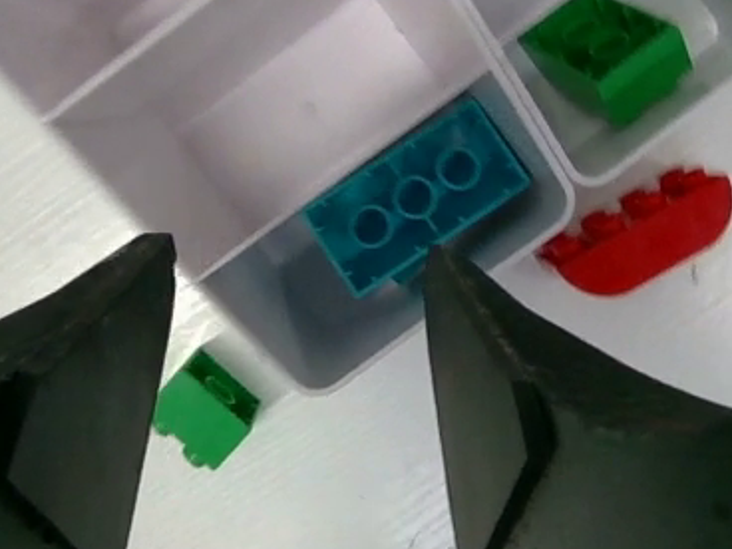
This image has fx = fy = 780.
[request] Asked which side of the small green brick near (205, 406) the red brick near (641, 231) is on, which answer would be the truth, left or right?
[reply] right
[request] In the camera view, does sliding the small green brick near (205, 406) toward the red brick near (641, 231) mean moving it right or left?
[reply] right
